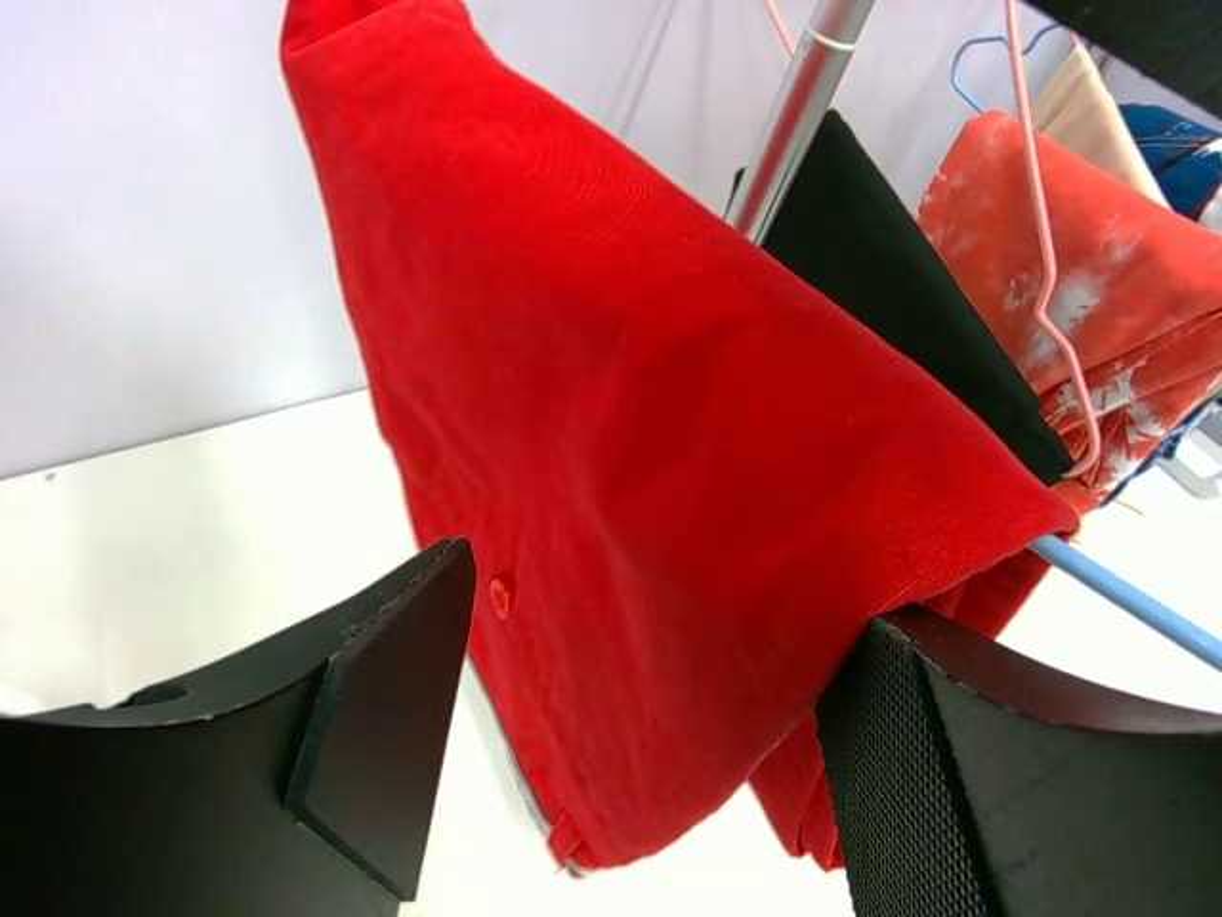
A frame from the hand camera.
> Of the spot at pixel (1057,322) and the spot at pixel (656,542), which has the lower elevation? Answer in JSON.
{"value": "spot at pixel (1057,322)"}
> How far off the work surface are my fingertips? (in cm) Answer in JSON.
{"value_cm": 34.6}
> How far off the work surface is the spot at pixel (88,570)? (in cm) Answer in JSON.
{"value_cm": 0.0}
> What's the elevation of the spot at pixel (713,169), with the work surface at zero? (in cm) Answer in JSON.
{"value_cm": 15.8}
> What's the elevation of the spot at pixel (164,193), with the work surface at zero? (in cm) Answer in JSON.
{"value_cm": 20.2}
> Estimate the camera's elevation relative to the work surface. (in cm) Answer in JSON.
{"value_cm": 47.1}
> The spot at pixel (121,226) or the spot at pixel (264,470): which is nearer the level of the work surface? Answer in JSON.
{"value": "spot at pixel (264,470)"}
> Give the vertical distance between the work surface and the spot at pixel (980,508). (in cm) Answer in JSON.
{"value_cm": 39.2}
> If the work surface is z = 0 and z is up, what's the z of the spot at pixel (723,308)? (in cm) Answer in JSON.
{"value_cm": 39.6}
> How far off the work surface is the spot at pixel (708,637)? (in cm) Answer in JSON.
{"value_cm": 36.1}
